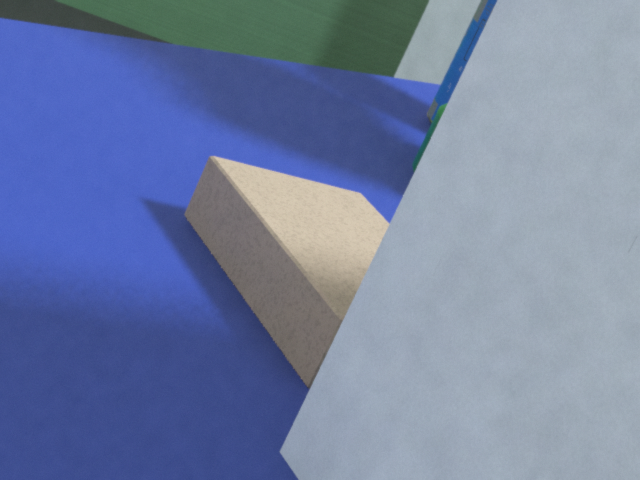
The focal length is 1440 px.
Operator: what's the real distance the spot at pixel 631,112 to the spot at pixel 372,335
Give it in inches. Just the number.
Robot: 3.4
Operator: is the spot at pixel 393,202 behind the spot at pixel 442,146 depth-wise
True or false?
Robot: true
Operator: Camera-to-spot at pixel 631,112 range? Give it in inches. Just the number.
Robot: 11.0
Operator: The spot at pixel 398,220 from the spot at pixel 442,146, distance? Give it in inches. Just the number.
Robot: 0.8
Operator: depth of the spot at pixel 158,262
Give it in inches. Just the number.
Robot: 17.1
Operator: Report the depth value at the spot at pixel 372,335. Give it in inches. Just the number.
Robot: 13.2
